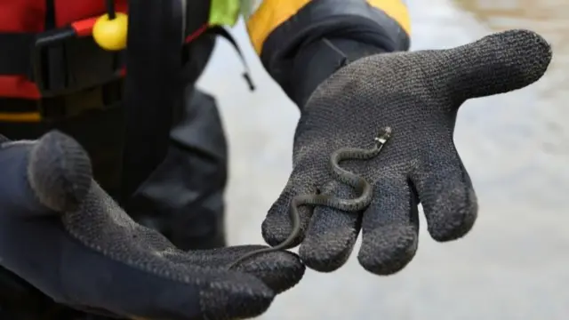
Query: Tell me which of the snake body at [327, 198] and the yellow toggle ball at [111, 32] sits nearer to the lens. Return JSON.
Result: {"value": "snake body"}
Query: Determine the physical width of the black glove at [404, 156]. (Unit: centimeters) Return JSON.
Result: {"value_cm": 12.7}
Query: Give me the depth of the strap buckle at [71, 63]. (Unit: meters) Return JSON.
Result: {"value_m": 0.948}
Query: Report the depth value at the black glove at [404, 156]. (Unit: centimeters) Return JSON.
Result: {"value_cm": 80.7}
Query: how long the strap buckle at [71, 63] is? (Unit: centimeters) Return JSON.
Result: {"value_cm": 6.6}
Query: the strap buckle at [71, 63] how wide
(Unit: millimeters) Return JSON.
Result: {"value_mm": 47}
